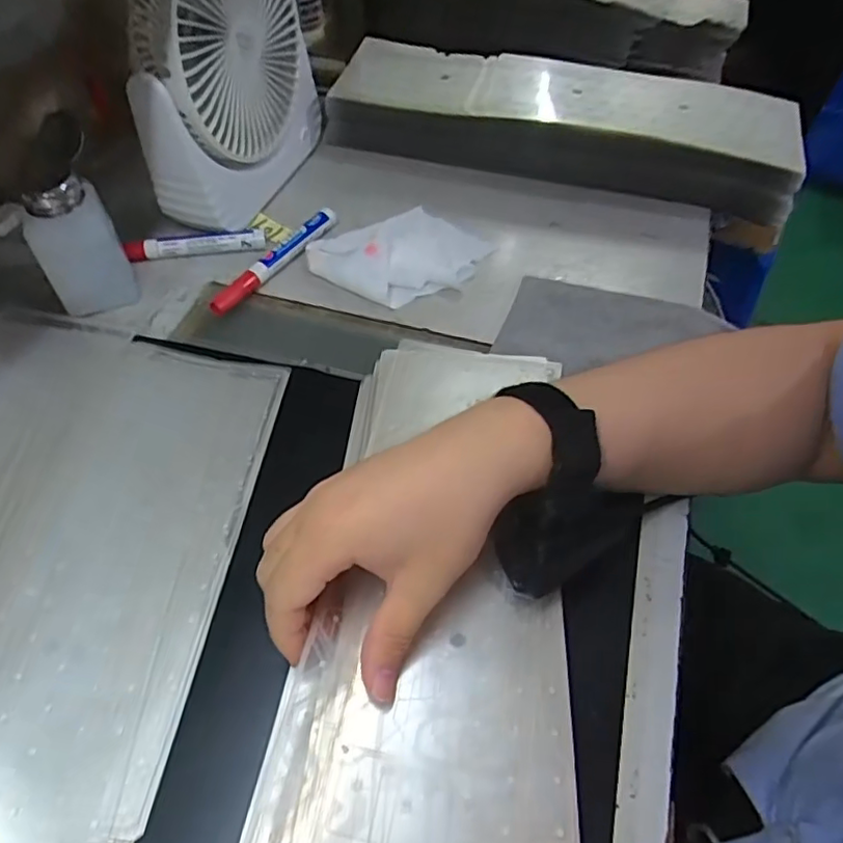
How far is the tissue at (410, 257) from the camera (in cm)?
50.3
